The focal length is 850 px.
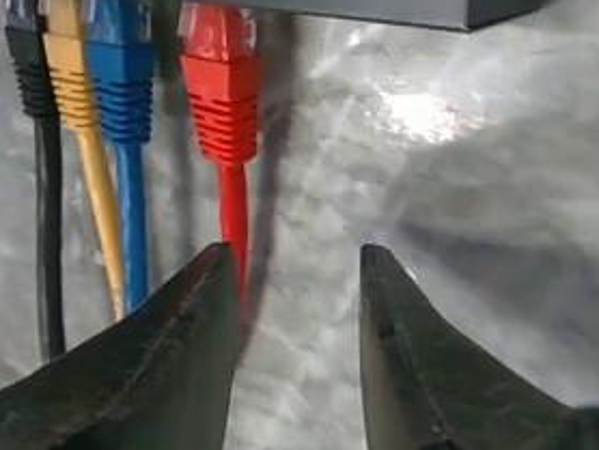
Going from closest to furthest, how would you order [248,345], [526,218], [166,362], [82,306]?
[166,362] < [526,218] < [248,345] < [82,306]

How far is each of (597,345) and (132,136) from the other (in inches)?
4.02

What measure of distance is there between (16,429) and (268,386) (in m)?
0.130

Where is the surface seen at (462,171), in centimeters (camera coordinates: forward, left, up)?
(14.8, -2.9, 1.0)

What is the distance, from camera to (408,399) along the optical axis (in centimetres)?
8.4

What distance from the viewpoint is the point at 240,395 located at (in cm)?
20.8

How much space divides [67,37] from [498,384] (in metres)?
0.129

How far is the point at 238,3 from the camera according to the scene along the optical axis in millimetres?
135

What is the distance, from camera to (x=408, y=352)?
0.314ft

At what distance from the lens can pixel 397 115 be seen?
15.3 cm

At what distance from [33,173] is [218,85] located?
99mm

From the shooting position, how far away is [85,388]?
86mm

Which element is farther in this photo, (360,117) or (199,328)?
(360,117)

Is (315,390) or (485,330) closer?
(485,330)

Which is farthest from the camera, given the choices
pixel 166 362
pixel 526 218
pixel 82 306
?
pixel 82 306

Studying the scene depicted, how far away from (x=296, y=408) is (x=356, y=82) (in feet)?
0.260

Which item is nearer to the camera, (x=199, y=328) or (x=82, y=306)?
(x=199, y=328)

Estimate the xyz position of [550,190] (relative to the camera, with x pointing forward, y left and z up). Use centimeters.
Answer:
(13.9, -4.1, 0.6)

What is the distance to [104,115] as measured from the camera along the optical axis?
182 millimetres

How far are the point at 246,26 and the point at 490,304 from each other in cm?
6.8

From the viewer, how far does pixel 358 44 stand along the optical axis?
0.504ft

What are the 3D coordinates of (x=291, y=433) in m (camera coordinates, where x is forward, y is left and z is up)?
(0.199, 0.002, -0.048)

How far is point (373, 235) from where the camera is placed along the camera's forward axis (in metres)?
0.165
